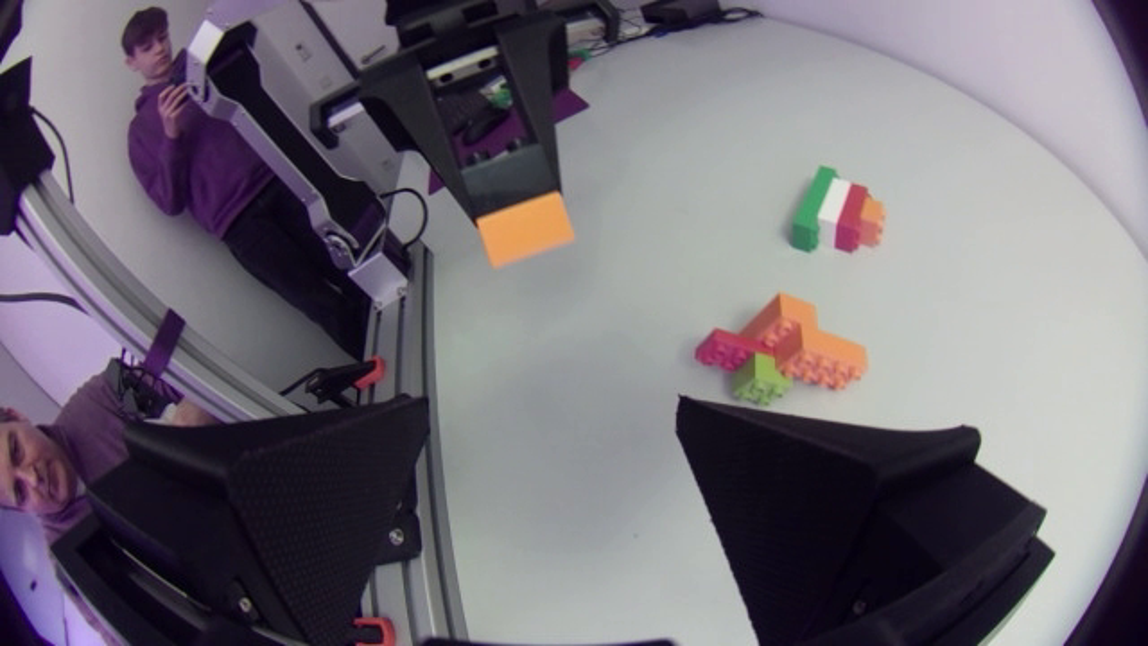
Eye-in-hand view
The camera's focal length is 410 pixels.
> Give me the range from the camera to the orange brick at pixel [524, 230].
Seen from the camera, the orange brick at pixel [524, 230] lies at a depth of 14.3 cm.
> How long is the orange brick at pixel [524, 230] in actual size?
Tip to tip, the orange brick at pixel [524, 230] measures about 3.2 cm.
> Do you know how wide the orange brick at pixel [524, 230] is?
The orange brick at pixel [524, 230] is roughly 1.9 cm across.
